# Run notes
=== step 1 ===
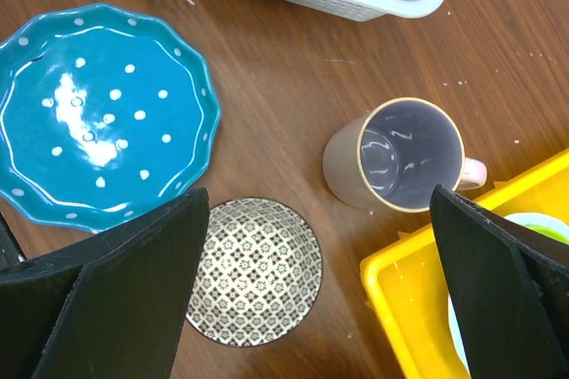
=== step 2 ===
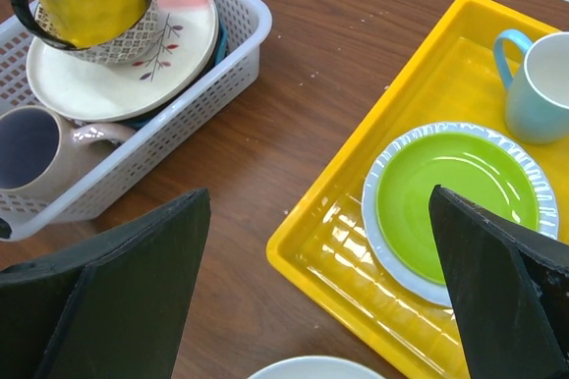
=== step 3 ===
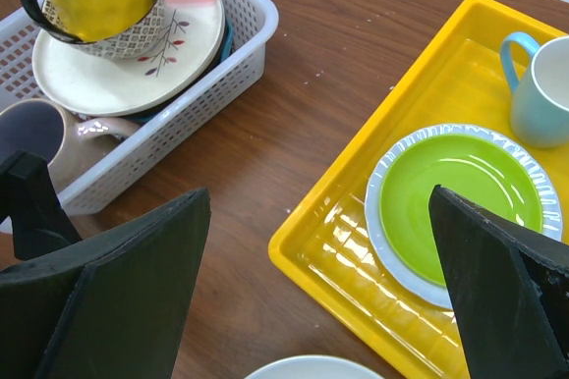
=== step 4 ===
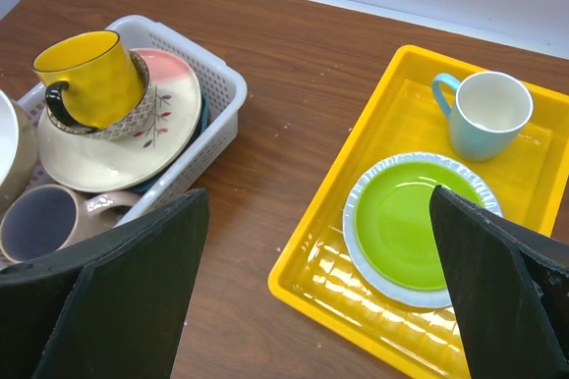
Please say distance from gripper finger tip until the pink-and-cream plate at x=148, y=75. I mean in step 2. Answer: 32 cm
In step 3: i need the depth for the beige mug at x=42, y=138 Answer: 37 cm
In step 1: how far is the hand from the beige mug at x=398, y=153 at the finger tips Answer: 25 cm
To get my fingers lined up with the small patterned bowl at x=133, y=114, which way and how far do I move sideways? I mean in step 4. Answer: 20 cm left
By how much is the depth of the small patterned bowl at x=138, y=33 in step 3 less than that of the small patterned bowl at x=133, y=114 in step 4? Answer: 5 cm
